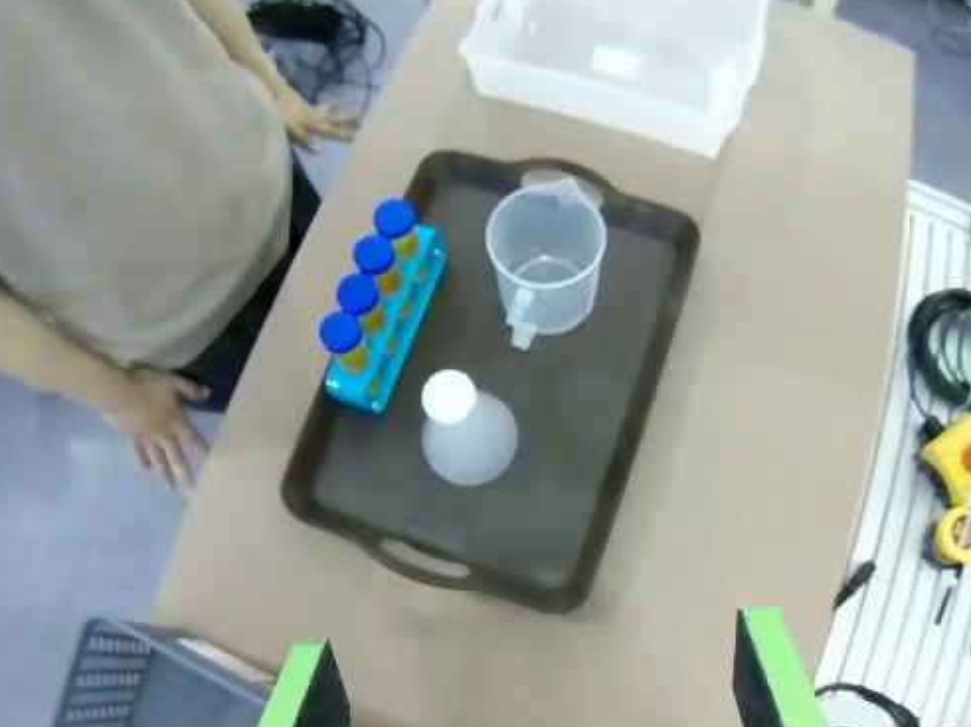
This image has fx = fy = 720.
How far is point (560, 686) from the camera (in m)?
0.592
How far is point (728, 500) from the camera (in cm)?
60.9
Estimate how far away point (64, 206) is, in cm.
51.9
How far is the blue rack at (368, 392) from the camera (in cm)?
65.0
